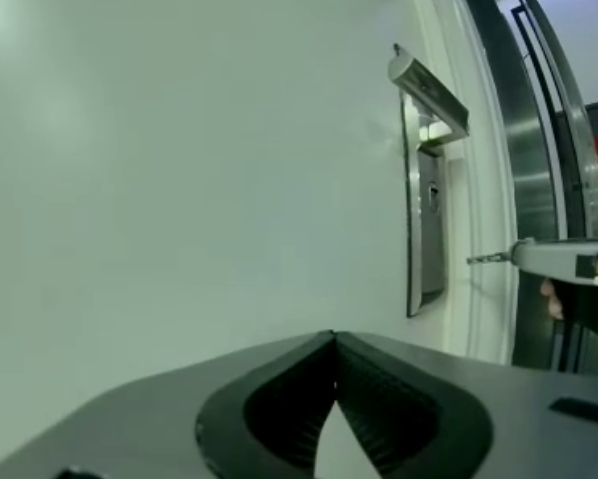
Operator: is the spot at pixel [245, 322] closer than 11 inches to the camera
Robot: Yes.
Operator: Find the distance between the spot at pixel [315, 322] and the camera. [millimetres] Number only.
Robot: 181
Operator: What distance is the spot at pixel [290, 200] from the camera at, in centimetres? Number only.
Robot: 17.0
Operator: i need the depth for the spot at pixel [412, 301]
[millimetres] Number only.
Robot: 234
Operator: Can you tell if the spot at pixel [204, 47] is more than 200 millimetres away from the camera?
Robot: No.
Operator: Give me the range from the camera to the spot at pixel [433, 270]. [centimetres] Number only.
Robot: 24.7
